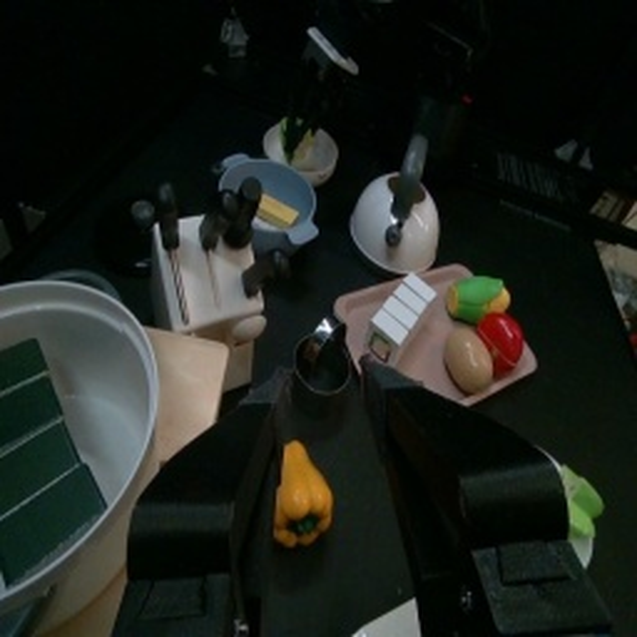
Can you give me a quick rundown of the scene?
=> The gripper is over a dark surface set up with toy-like food and kitchen items. There's a knife block, a kettle, a pink tray holding several items, and a large pale tub with dark green blocks on the left. A pepper lies near the gripper jaws, and the background is very dark.
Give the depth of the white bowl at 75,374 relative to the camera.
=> 10.1 in from the camera.
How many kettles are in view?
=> There is one kettle.
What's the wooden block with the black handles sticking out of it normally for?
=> It's for storing kitchen knives.
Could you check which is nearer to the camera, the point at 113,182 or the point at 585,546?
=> Closer: the point at 585,546
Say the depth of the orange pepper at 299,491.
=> About 12.1 in.
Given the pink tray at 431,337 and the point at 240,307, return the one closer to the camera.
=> The point at 240,307 is the nearer one.
